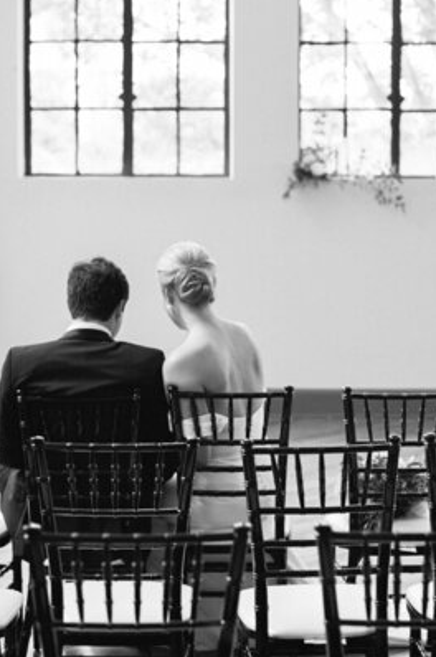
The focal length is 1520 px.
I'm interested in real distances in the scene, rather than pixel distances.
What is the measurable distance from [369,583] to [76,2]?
28.7 ft

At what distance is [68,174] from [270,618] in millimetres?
7715

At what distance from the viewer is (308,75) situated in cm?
1113

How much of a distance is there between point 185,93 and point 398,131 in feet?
5.23

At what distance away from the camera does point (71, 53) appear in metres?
11.2

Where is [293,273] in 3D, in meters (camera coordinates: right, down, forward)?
(0.54, -0.40, 10.98)

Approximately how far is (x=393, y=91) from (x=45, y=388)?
7.17m

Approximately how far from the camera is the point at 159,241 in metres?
11.0

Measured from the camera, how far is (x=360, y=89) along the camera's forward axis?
1120cm

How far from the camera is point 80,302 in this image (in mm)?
4737

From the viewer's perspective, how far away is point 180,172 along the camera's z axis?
1118 centimetres

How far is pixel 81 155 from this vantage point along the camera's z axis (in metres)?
11.2

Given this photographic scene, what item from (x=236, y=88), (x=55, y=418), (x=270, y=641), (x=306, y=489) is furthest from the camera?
(x=236, y=88)

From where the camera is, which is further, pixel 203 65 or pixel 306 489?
pixel 203 65

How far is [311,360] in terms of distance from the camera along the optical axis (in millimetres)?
11020

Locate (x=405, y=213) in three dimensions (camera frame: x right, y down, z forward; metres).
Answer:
(1.35, -0.83, 10.94)

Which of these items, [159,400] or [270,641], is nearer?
[270,641]

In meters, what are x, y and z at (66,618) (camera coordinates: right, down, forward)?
(-0.37, 0.70, 3.68)

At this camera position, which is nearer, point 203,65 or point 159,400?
point 159,400

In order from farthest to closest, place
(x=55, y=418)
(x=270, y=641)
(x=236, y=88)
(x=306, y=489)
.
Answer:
(x=236, y=88) > (x=306, y=489) > (x=55, y=418) > (x=270, y=641)

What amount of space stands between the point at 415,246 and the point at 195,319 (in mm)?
6166

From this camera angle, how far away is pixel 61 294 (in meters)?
11.0

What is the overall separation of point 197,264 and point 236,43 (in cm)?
615
